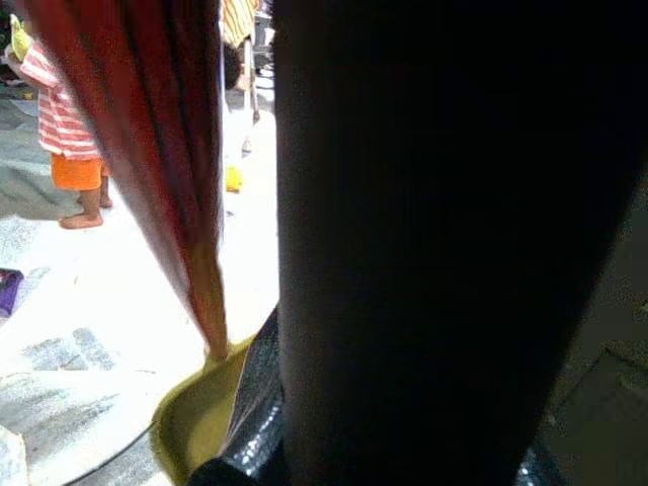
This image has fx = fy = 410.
camera to the spot at pixel x=381, y=266 distance pls
In millimeters, please. Digits only. 63
farther from camera: the spot at pixel x=79, y=362 than the spot at pixel x=328, y=341? yes
I'd like to know the distance between the spot at pixel x=618, y=398 and the spot at pixel x=381, y=266. In millimeters, please. Digits only. 648
Now find how far the spot at pixel x=372, y=146 is from the spot at pixel x=470, y=302. In millimeters, please. Digits only. 28
whats closer to the camera the spot at pixel x=618, y=398 or the spot at pixel x=470, y=302 spot at pixel x=470, y=302
Check whether the distance from the camera to the spot at pixel x=372, y=146 is below 100 mm. yes
Could you work out the distance between the spot at pixel x=79, y=362 and the spot at pixel x=478, y=315 in millimeters? Digits only. 1123
